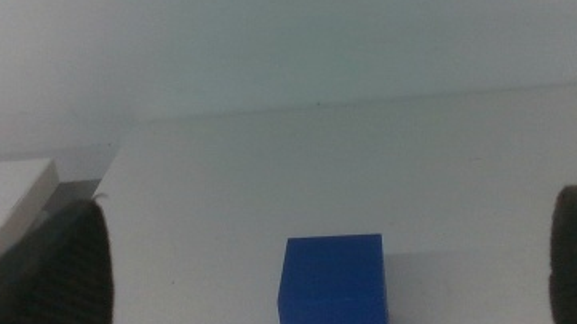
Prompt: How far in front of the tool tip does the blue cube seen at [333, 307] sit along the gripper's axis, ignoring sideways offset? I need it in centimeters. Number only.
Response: 17.4

